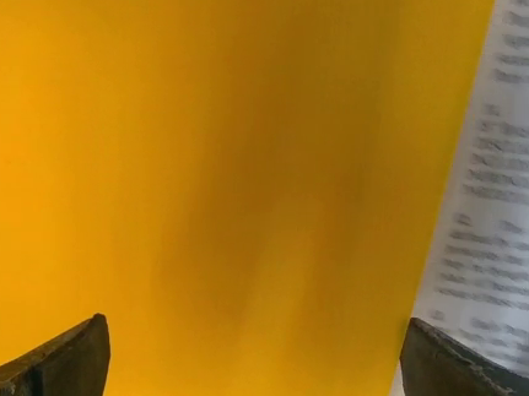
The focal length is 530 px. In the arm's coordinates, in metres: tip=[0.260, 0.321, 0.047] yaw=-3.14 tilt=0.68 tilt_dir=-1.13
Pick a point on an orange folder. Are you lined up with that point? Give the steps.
Orange folder: at (176, 201)
Going straight down, the gripper lands at: (279, 299)
Offset right in the image: about -0.035 m
Offset up in the image: about 0.030 m
Image right, in the arm's axes = (cos(yaw), sin(yaw)) = (cos(-3.14), sin(-3.14)) = (-1.000, -0.002)
Image up, in the arm's axes = (-sin(yaw), cos(yaw)) = (0.002, -1.000)
Move = offset right * image right + offset up * image up = -0.035 * (-1.000, -0.002) + 0.030 * (0.002, -1.000) = (0.035, -0.030) m
Target = tip + move = (0.260, 0.321) + (0.035, -0.030) = (0.295, 0.291) m
Length of the move = sqrt(0.035^2 + (-0.030)^2) = 0.046 m
Lined up (within 0.02 m)? 0.046 >= 0.02, so no
